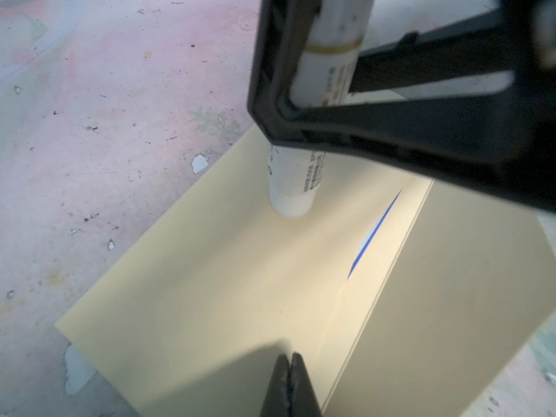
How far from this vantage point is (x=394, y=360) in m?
0.097

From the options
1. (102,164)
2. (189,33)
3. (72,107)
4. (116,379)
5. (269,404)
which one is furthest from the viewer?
(189,33)

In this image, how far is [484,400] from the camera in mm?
90

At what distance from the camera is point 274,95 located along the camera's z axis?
0.220 ft

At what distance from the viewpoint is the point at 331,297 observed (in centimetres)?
10.8

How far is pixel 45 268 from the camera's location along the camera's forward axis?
0.379 feet

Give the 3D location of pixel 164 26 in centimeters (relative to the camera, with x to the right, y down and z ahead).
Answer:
(-9.1, -13.6, 20.7)

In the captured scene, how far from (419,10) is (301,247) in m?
0.248

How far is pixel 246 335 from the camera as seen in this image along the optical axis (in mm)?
100

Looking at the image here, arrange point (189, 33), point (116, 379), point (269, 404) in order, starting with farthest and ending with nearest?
1. point (189, 33)
2. point (116, 379)
3. point (269, 404)

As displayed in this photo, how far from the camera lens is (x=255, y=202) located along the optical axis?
13.0 cm

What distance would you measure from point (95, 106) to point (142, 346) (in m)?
0.147

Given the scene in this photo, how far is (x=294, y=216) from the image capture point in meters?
0.122

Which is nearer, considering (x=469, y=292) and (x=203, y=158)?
(x=469, y=292)

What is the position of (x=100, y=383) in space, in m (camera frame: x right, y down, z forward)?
(-0.071, 0.066, 0.094)

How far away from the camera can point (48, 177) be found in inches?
5.48

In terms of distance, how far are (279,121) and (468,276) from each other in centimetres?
11.7

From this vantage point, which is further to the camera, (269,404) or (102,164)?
(102,164)

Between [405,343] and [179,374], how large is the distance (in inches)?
3.83

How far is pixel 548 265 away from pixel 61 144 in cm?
27.8

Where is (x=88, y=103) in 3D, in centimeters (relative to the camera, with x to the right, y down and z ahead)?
(-12.3, -6.4, 16.6)

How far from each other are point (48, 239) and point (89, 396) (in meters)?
0.074

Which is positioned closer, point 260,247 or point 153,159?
point 260,247
